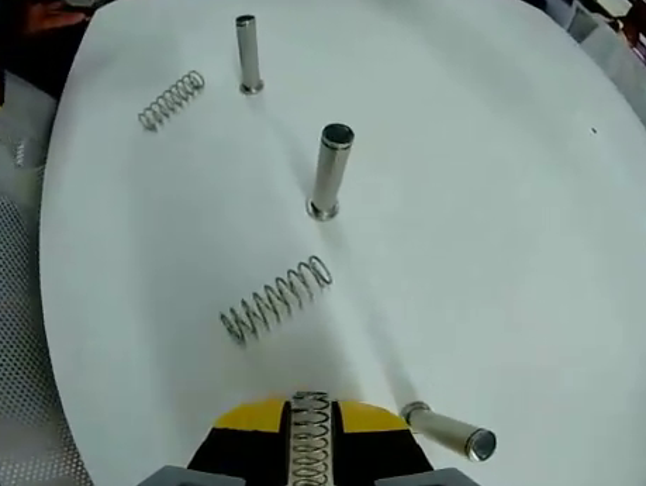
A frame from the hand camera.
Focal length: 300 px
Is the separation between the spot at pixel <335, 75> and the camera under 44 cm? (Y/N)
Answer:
Y
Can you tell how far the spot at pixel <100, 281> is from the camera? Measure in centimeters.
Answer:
12.5
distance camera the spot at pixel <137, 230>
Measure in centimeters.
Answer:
13.8
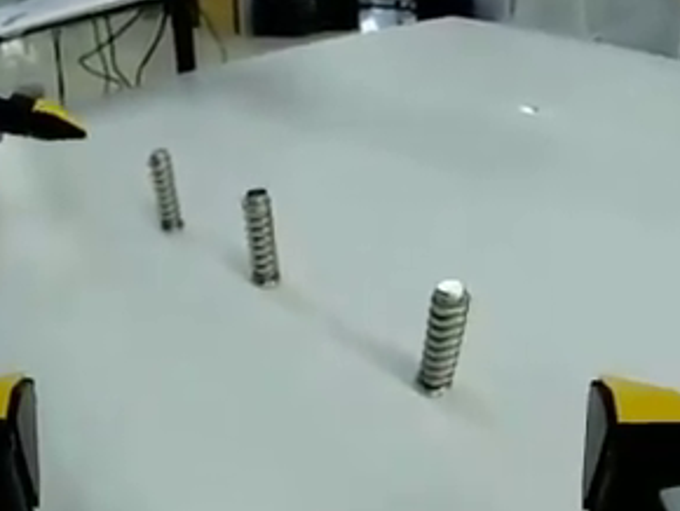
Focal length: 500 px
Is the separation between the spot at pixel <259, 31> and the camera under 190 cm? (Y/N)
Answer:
N
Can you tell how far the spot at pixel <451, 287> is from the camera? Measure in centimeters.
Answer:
19.2
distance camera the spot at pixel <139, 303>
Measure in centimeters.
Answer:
27.0
